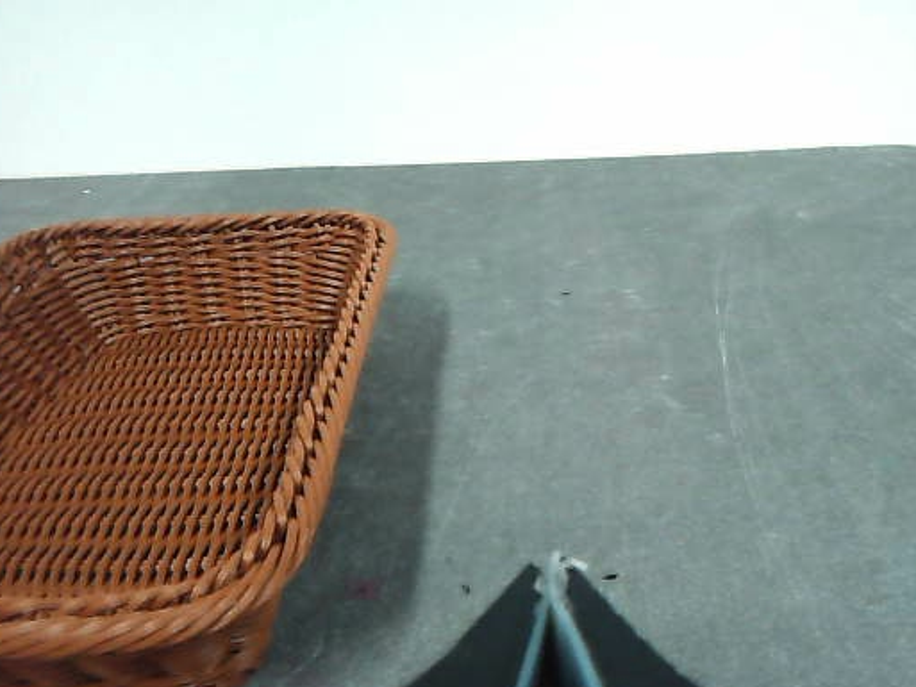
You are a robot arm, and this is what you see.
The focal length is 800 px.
Does reaching the basket at <170, 430> mean moving the hand left or right? Answer in a sentence.
Relative to the gripper, the basket at <170, 430> is on the left.

